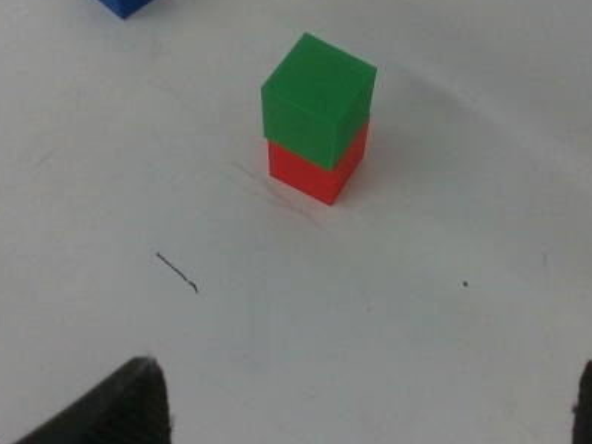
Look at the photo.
- In this picture, how far from the camera is the spot at pixel 485,204? Answer in a sentence.
- The spot at pixel 485,204 sits about 472 mm away.
- closer one? the spot at pixel 46,251 / the spot at pixel 345,29
Answer in a sentence.
- I'd say the spot at pixel 46,251.
- please estimate depth for the spot at pixel 463,100
Tell me briefly.
- 516 mm, roughly.
- Estimate the real-world distance between the spot at pixel 345,29 and the spot at pixel 485,204. Answer in a sentence.
- It's about 187 mm.
